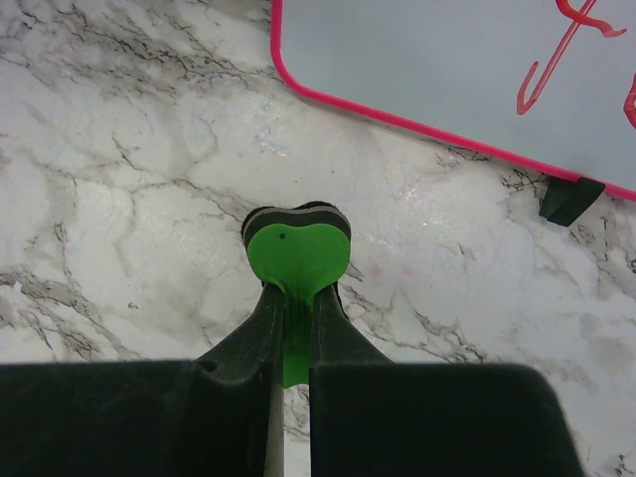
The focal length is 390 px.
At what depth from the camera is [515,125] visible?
0.203m

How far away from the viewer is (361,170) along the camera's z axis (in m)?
0.243

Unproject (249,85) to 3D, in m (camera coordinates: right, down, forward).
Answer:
(-0.044, -0.096, 0.241)

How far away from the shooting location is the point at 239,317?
10.15 inches

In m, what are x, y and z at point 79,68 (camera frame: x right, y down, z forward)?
(-0.154, -0.111, 0.247)

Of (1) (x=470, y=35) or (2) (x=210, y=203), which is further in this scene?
(2) (x=210, y=203)

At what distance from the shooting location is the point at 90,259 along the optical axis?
26.0 cm

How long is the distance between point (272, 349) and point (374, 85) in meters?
0.172

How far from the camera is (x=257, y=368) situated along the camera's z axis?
69 millimetres

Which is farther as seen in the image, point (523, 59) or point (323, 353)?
point (523, 59)

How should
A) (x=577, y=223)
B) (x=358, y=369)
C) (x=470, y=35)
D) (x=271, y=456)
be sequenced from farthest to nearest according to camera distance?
(x=577, y=223) > (x=470, y=35) > (x=271, y=456) > (x=358, y=369)

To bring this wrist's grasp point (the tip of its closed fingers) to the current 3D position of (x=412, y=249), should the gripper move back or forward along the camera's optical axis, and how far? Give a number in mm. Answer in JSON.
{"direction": "forward", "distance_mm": 97}

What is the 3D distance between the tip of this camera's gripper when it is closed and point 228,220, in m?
0.120

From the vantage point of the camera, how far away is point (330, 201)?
246mm

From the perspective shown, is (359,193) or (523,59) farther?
(359,193)

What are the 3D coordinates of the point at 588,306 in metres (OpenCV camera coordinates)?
(0.168, 0.041, 0.242)

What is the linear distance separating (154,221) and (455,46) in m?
0.203

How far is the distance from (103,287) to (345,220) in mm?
203

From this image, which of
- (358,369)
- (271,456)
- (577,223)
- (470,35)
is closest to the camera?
(358,369)

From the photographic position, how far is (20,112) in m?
0.253

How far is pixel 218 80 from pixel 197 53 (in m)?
0.021

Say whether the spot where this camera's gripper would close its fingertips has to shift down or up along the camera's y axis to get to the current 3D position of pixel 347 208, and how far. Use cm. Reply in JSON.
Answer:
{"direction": "up", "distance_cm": 4.0}

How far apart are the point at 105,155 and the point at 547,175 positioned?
0.279 metres

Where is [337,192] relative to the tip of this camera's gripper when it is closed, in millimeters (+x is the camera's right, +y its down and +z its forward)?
(16, -50, 96)

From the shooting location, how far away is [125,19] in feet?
0.793

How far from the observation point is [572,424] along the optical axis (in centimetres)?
25.0

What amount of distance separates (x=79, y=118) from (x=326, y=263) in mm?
218
